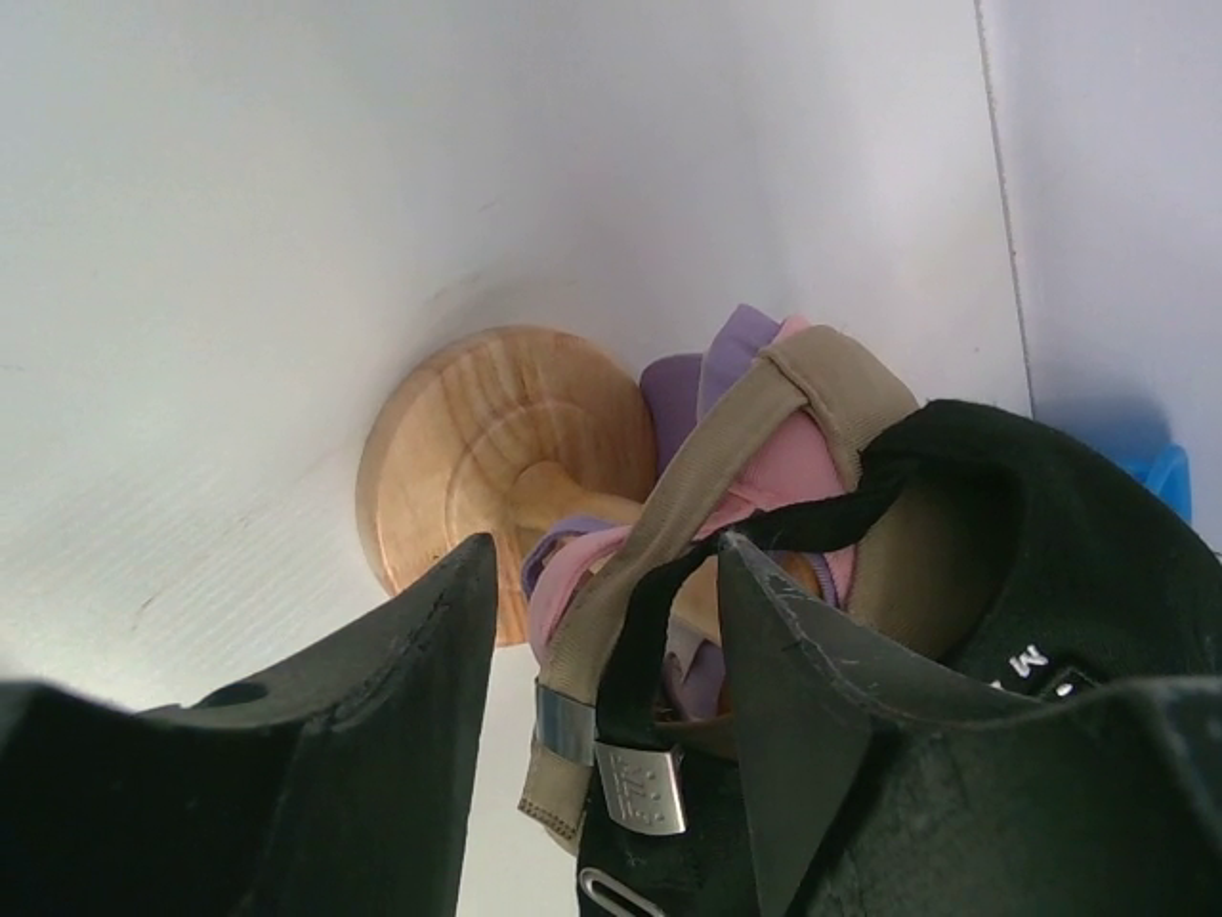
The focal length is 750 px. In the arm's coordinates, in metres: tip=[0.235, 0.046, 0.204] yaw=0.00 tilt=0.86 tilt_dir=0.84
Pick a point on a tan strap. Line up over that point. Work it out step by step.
Tan strap: at (631, 575)
Going straight down, the gripper lands at: (315, 405)
Offset right in the picture ≈ 0.014 m
Offset up in the picture ≈ -0.011 m
Picture right, in the arm's axes = (cos(yaw), sin(yaw)) = (cos(0.00), sin(0.00)) = (1.000, 0.000)
Picture up, in the arm's axes = (-sin(yaw), cos(yaw)) = (0.000, 1.000)
Move = offset right × picture right + offset up × picture up = 0.014 × (1.000, 0.000) + (-0.011) × (0.000, 1.000) = (0.014, -0.011) m
Target = tip + move = (0.235, 0.046) + (0.014, -0.011) = (0.249, 0.035) m
Length of the move = √(0.014² + (-0.011)²) = 0.018 m
Lined up already (within 0.02 m)? 0.018 < 0.02, so yes
